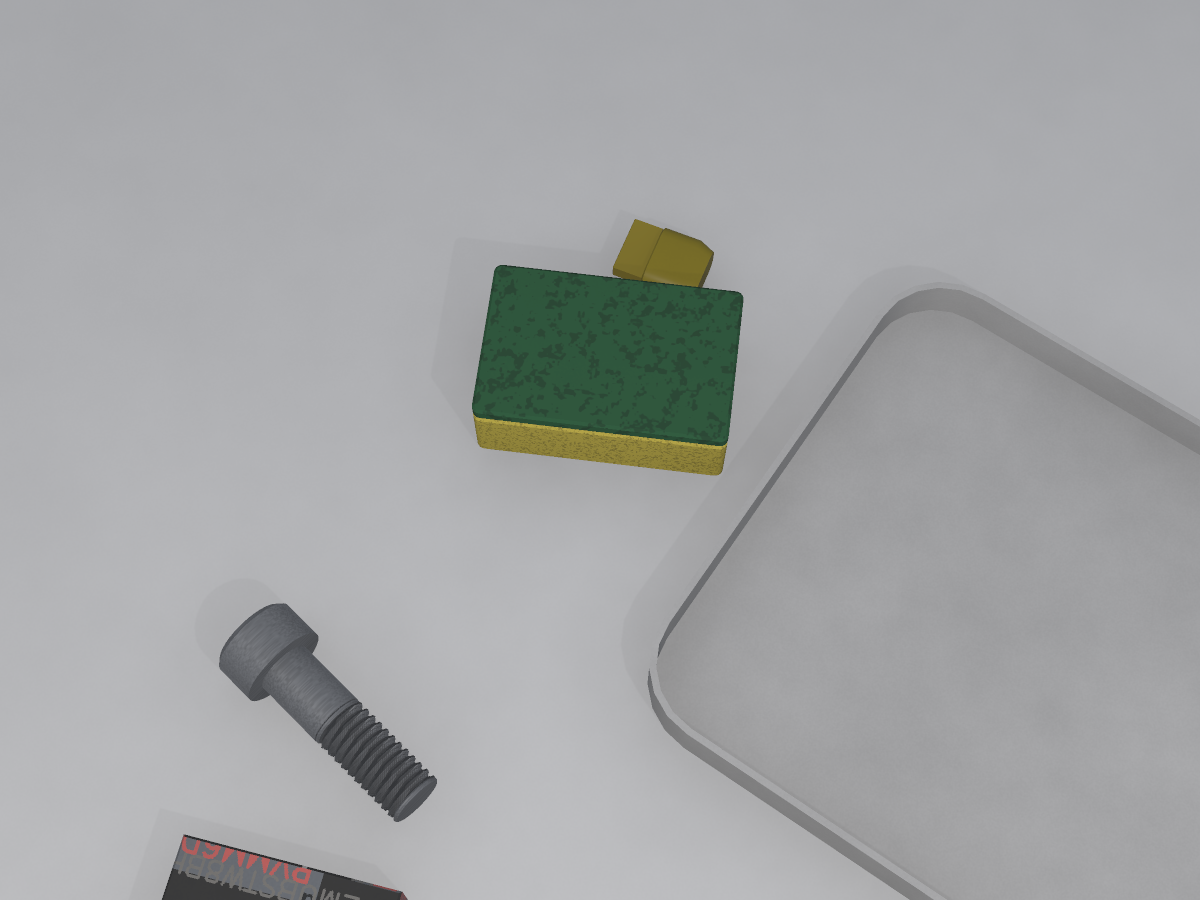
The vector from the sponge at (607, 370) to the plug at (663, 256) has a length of 6.2 cm.
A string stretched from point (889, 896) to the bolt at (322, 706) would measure 19.7 cm.
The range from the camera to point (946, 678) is 62.0 cm.
